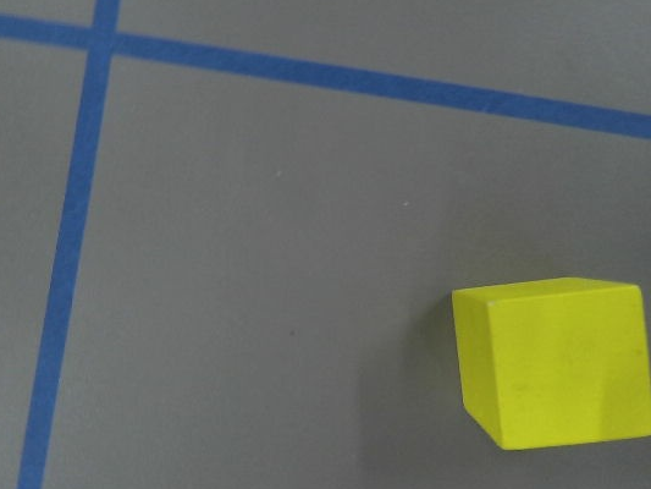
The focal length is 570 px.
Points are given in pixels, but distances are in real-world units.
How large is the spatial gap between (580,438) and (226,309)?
13.6 cm

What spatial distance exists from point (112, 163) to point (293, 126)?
7.6 cm

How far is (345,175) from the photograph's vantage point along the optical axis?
0.764 ft

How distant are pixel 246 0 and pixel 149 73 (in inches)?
1.96

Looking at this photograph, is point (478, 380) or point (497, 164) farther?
point (497, 164)

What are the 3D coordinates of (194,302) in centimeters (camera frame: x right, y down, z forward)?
(-5.3, 2.4, 23.2)

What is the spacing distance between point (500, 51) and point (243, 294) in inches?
5.71

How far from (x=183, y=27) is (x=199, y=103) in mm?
32

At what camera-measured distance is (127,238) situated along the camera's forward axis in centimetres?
23.1

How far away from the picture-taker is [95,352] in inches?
9.08

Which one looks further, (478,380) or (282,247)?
(282,247)

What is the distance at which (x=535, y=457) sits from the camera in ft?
0.77

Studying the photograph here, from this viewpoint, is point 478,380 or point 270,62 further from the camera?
point 270,62

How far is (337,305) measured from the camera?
233 mm

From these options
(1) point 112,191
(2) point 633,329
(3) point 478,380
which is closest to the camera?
(2) point 633,329

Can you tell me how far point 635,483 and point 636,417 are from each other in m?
0.07

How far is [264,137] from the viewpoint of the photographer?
9.14 inches

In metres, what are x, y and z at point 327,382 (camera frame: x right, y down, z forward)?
(0.001, 0.056, 0.232)

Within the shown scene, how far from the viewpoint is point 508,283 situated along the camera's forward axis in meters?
0.23

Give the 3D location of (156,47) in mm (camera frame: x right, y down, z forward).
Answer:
(-69, -81, 231)

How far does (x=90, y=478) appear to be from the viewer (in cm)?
23.0

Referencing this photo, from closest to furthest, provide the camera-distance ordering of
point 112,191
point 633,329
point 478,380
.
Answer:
point 633,329, point 478,380, point 112,191

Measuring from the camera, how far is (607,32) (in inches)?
9.25
